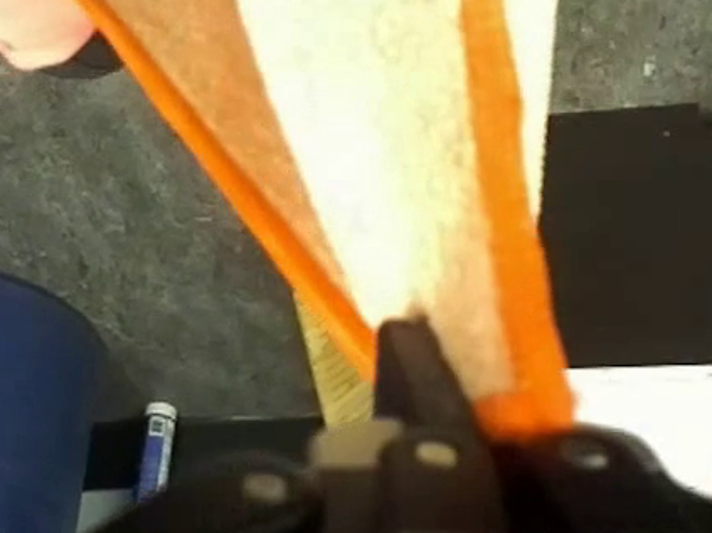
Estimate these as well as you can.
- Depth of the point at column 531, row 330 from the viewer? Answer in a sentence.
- From where the picture was taken, the point at column 531, row 330 is about 15 centimetres away.
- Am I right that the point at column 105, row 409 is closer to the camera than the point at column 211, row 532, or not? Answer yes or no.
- No.
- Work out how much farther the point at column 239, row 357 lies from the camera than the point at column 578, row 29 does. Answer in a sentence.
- Depth-wise, the point at column 239, row 357 exceeds the point at column 578, row 29 by 68 centimetres.
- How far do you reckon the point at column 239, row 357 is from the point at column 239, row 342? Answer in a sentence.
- The point at column 239, row 342 lies at a distance from the point at column 239, row 357 of about 5 centimetres.
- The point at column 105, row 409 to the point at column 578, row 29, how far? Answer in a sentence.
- The direct distance between the point at column 105, row 409 and the point at column 578, row 29 works out to 135 centimetres.
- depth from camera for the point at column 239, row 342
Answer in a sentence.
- Relative to the camera, the point at column 239, row 342 sits at a depth of 238 centimetres.
